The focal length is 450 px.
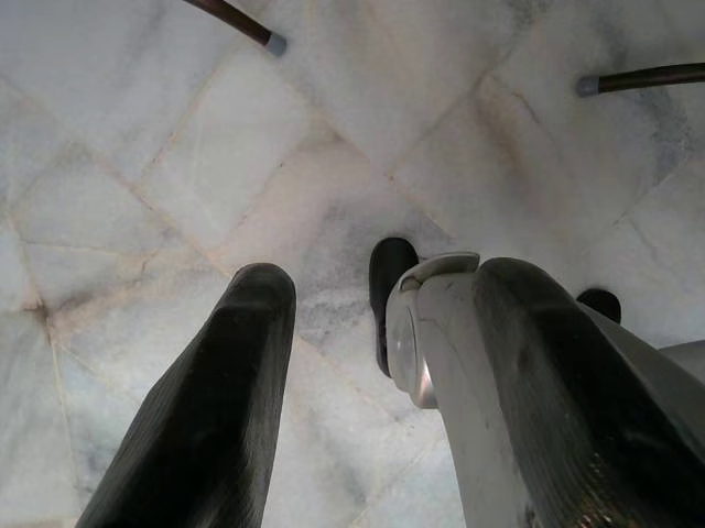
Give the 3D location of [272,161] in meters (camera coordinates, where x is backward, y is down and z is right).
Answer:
(-0.623, -0.141, -0.115)

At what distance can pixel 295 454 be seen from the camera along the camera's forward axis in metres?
0.657

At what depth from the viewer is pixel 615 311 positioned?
63.2 cm

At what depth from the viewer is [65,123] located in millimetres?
624

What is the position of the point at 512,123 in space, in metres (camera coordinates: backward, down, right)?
(-0.618, -0.192, 0.217)

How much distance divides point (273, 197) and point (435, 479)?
0.472m

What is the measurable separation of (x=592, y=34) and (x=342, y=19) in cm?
34.1

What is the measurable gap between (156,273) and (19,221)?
0.208m

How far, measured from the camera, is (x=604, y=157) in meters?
0.625

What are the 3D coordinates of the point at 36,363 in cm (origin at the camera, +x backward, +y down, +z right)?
(-65.2, 14.7, -46.5)

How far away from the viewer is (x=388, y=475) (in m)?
0.659

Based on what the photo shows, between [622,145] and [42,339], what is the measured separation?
0.872 m

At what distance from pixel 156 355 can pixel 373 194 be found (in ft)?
1.278

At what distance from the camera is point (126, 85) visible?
622 mm

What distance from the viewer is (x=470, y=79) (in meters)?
0.614

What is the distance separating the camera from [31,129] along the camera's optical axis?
62.5cm

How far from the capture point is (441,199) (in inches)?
24.61

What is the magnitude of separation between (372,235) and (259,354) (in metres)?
0.568
